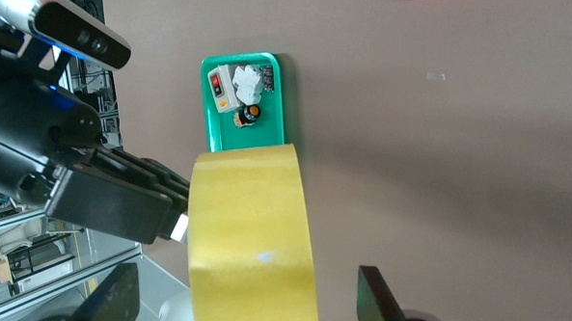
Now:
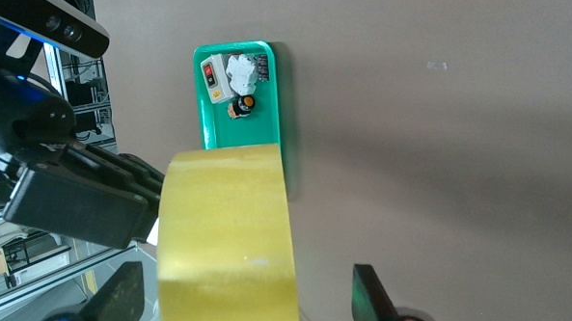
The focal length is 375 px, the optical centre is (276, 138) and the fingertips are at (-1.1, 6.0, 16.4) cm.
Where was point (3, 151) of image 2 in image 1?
[40, 154]
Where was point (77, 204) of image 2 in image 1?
[110, 202]
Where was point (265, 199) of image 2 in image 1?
[284, 192]
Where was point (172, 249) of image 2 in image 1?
[201, 238]
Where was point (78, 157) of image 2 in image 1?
[106, 160]
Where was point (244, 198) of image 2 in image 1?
[265, 191]
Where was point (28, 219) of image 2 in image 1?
[67, 214]
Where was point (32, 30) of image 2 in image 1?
[65, 44]
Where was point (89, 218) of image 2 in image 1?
[120, 214]
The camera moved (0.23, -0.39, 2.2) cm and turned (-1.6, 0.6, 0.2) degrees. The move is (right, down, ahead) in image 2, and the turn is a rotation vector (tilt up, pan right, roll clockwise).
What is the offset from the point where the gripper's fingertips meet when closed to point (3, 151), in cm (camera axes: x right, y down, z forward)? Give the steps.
Same point in image 1: (40, 154)
Lens distortion: small
Without the rotation = (40, 154) rotated by (1.6, -0.6, -0.2) degrees = (35, 144)
Disparity in x = 35 − 3 = 32 px
Pixels from centre = 35 − 276 = -241 px
Depth = (focal length × move right − pixels from centre × move ahead) ÷ disparity = (375 × 0.23 − (-241) × 2.2) ÷ 32 = (86.25 − (-530.2)) ÷ 32 = 616.45 ÷ 32 = 19.3 cm
Right of the camera ≈ -14.3 cm
Down from the camera ≈ 0.7 cm
From the fingertips = (right, down, depth) − fingertips = (-14.3, 0.7, 19.3) − (-1.1, 6.0, 16.4) = (-13.2, -5.3, 2.9) cm
Between the fingers? no
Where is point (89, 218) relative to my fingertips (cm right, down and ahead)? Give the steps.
Same point in image 1: (120, 214)
Lens distortion: small, but the parallax is too slight for a reliable depth
Estimated depth ≈ 19.8 cm
Right of the camera = (x − centre x) × depth ÷ focal length = (89 − 276) × 19.8 ÷ 375 = -9.9 cm
Down from the camera = (y − centre y) × depth ÷ focal length = (218 − 138) × 19.8 ÷ 375 = 4.2 cm
From the fingertips = (right, down, depth) − fingertips = (-9.9, 4.2, 19.8) − (-1.1, 6.0, 16.4) = (-8.8, -1.8, 3.4) cm
Between the fingers? no
